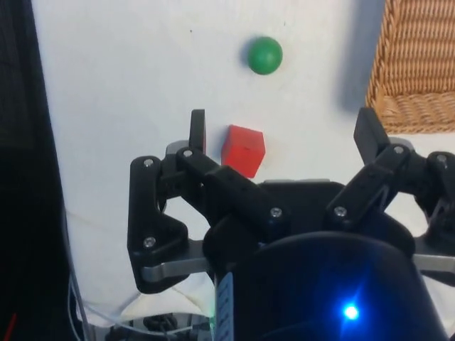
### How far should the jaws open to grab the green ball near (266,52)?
40mm or so.

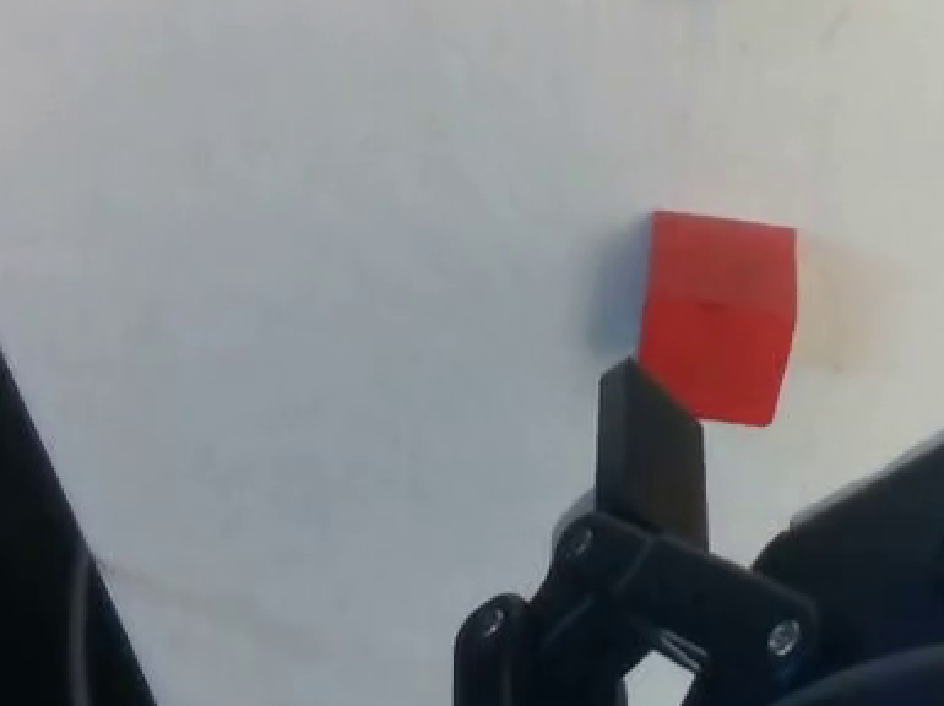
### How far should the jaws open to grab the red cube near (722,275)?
47mm or so.

